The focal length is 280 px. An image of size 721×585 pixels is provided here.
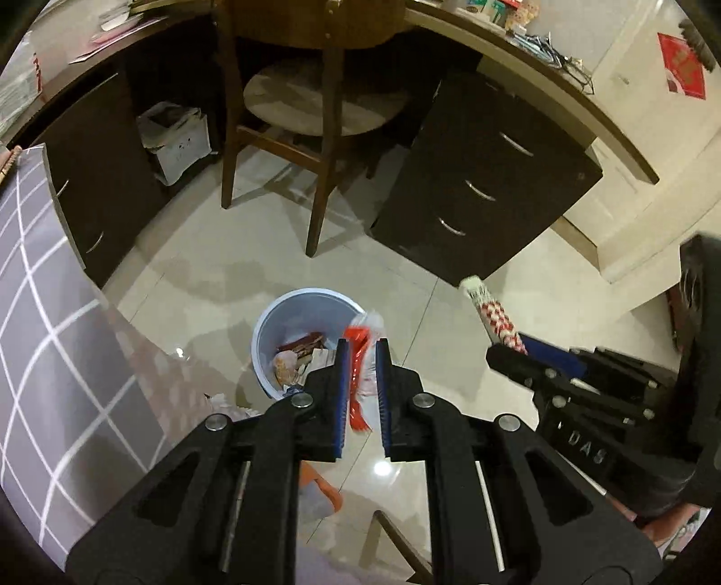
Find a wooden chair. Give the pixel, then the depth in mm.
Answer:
(316, 113), 586 mm

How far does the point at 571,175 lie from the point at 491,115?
0.218 m

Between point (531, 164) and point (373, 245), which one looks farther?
point (373, 245)

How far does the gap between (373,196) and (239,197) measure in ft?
1.685

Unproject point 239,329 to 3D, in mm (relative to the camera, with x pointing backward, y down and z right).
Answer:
(-730, 148, -351)

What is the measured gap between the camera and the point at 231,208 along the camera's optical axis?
2.937 feet

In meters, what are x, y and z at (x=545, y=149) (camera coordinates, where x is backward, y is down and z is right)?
(-0.441, -0.265, 0.379)

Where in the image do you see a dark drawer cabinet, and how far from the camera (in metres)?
[487, 180], 0.581 metres

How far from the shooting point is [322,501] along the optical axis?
0.508 metres

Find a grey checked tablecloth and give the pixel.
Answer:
[50,360]

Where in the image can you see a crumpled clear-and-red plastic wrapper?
(358, 383)

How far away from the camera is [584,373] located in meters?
0.119

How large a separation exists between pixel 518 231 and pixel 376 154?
73.0cm

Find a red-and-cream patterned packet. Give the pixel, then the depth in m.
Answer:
[489,312], 0.171 m

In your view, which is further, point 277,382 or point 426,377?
point 426,377

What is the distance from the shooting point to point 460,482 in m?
0.046

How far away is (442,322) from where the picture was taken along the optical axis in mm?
883

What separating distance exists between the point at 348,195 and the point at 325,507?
1028 mm

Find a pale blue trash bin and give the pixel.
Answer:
(275, 329)

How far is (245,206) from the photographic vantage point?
0.911 m

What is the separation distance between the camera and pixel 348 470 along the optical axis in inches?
24.47

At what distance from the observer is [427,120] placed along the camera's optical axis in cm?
52.8

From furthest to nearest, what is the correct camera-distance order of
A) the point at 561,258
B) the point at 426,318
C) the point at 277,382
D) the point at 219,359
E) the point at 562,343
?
the point at 561,258
the point at 562,343
the point at 426,318
the point at 219,359
the point at 277,382
